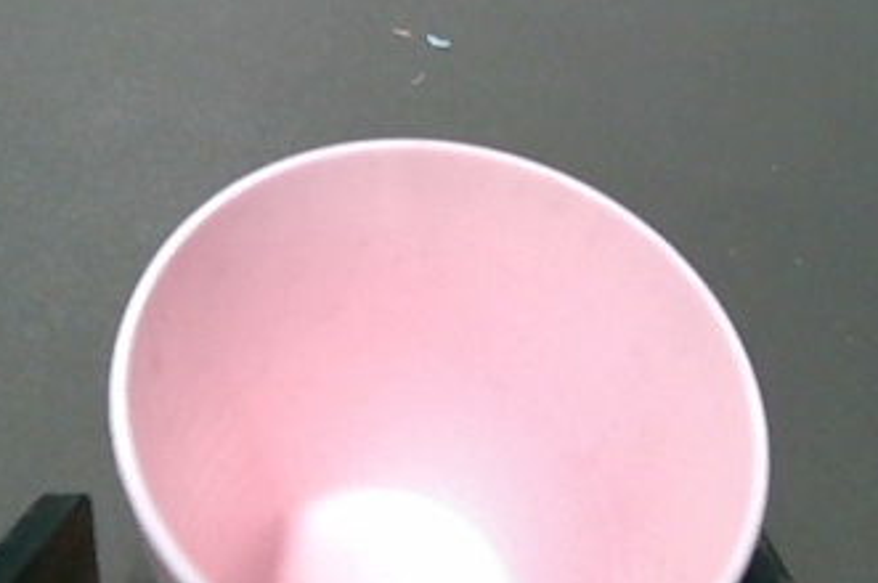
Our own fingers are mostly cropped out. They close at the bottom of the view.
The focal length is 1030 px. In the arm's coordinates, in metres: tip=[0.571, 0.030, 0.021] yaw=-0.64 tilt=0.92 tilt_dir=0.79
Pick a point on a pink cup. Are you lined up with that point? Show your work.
Pink cup: at (441, 441)
Spot straight below the gripper: (393, 577)
Gap right in the image ≈ 0.005 m
Gap up in the image ≈ 0.015 m
Image right, in the arm's axes = (cos(yaw), sin(yaw)) = (cos(-0.64), sin(-0.64)) = (0.802, -0.597)
Image up, in the arm's axes = (-sin(yaw), cos(yaw)) = (0.597, 0.802)
Move = gap right × image right + gap up × image up = 0.005 × (0.802, -0.597) + 0.015 × (0.597, 0.802) = (0.013, 0.009) m
New position = tip + move = (0.571, 0.030) + (0.013, 0.009) = (0.584, 0.039) m
Length of the move = √(0.013² + 0.009²) = 0.016 m
Lined up (within 0.02 m)? 0.016 < 0.02, so yes
